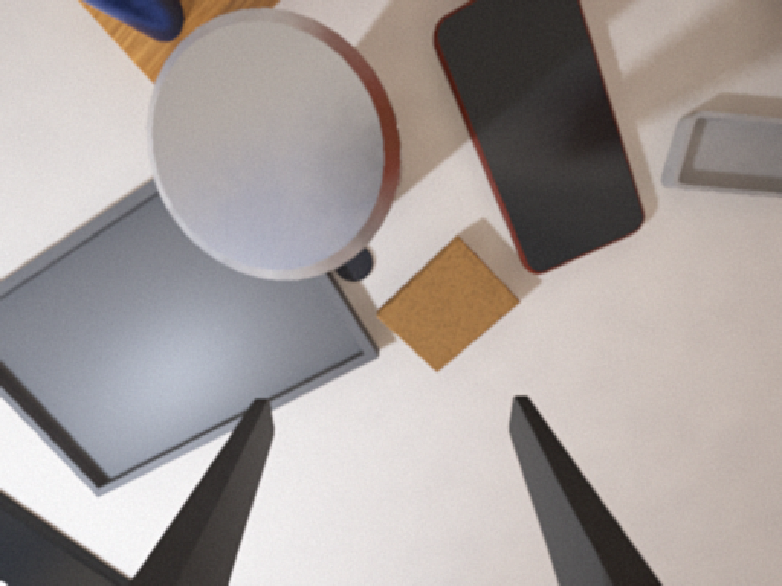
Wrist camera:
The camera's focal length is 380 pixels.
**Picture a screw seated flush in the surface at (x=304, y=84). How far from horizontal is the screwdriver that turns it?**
90 degrees

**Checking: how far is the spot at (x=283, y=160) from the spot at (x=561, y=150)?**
15.9 centimetres

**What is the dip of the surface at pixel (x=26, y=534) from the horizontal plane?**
1 degree

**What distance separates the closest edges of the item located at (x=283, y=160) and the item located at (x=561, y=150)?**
3.5 centimetres

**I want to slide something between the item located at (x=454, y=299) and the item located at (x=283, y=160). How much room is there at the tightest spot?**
3.9 centimetres

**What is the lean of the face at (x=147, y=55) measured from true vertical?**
90 degrees

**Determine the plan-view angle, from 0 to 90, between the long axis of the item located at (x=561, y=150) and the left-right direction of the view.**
64 degrees

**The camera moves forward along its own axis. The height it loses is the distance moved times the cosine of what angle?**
17 degrees

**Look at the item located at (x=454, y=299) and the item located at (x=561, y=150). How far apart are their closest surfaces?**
1.5 centimetres

